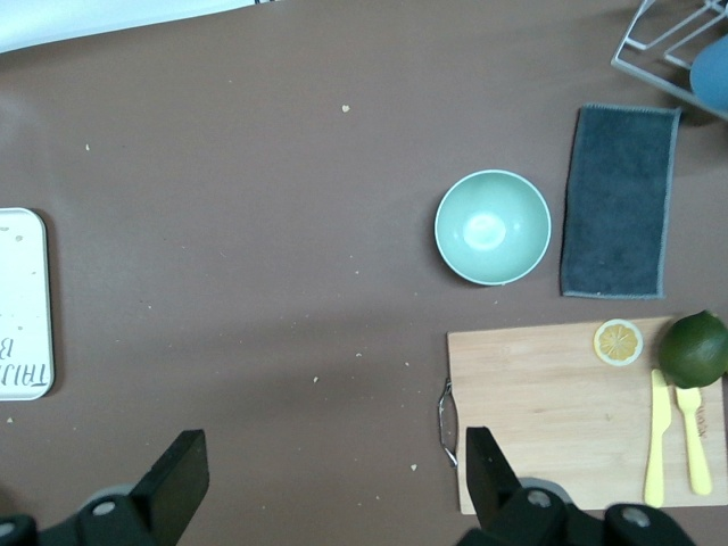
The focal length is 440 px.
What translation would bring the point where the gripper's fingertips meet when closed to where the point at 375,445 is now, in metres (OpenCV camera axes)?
(0.023, 0.163, 0.411)

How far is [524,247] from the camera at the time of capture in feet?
1.72

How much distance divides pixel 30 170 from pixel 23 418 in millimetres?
344

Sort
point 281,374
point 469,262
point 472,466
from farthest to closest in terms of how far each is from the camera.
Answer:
point 281,374 > point 469,262 > point 472,466

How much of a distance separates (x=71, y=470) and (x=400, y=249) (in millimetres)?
548

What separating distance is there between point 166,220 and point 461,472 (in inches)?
19.98

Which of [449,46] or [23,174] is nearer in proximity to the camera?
[449,46]

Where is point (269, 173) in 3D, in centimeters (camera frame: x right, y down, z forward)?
(-12.7, -13.2, 57.2)

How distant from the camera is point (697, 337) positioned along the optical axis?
0.47m

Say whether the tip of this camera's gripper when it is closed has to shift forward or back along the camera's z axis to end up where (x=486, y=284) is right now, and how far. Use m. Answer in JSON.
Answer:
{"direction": "forward", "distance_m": 0.345}

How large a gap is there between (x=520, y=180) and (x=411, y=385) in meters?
0.29

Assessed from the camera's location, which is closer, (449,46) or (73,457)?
(449,46)

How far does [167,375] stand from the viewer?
59.1cm

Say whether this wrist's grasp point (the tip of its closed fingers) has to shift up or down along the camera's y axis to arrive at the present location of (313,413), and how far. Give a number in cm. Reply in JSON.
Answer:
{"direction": "down", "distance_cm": 12.3}

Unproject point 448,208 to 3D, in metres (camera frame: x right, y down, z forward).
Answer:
(0.098, -0.079, 0.528)

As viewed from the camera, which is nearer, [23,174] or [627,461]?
[627,461]

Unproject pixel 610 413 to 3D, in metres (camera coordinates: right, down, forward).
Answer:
(0.301, 0.172, 0.540)

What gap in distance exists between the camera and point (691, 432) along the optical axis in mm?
532

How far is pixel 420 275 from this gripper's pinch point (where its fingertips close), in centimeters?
41.1

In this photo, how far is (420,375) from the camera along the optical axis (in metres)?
0.57

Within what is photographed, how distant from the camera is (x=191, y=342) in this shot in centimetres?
58.7

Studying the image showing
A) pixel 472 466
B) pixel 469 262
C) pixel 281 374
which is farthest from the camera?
pixel 281 374

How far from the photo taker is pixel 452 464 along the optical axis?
56.6 cm

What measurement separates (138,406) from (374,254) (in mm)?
383

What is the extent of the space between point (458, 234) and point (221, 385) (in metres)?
0.37

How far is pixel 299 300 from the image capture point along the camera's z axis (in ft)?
1.89

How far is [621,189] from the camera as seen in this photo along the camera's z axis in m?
0.54
